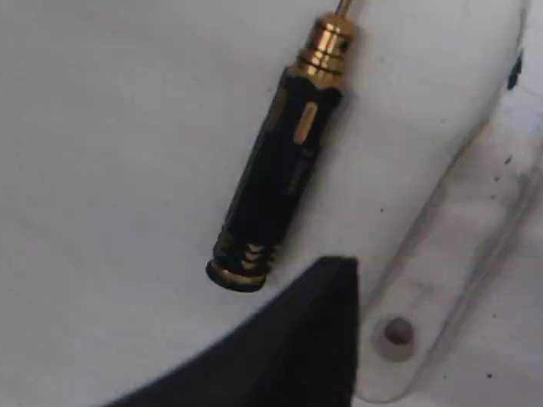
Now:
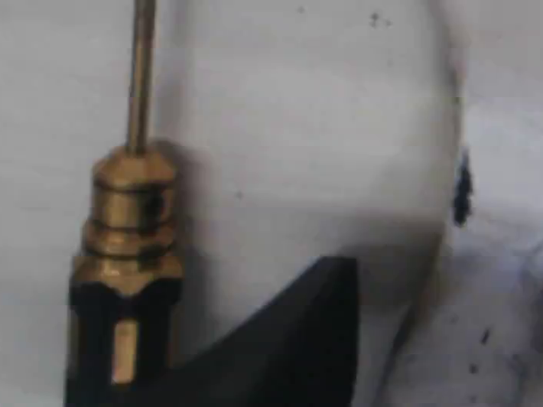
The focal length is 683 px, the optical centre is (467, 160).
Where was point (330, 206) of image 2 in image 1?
[431, 78]
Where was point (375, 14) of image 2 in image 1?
out of view
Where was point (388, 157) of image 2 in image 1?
[472, 56]
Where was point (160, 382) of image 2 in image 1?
on the gripper
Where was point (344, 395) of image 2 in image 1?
on the gripper
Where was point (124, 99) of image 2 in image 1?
out of view
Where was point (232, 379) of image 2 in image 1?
on the gripper
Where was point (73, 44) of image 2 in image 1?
out of view
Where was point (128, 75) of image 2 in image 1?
out of view
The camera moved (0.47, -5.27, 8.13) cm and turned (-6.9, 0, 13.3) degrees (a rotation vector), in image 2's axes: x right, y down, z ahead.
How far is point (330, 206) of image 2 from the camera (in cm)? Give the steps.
Same point in image 1: (431, 78)
Lens distortion: small
Without the rotation = (431, 78) rotated by (6.9, 0, -13.3) degrees = (402, 5)
Parallax in y = 5 − 206 = -201 px
Pixels from centre = 5 − 160 = -155 px
Depth = (focal length × move down − pixels from centre × move ahead) ÷ parallax = (683 × (-5.27) − (-155) × 8.13) ÷ (-201) = (-3599.41 − (-1260.15)) ÷ (-201) = -2339.26 ÷ (-201) = 11.6 cm
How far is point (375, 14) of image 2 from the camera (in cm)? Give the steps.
Same point in image 1: out of view, so can't triangulate
Depth ≈ 10.7 cm
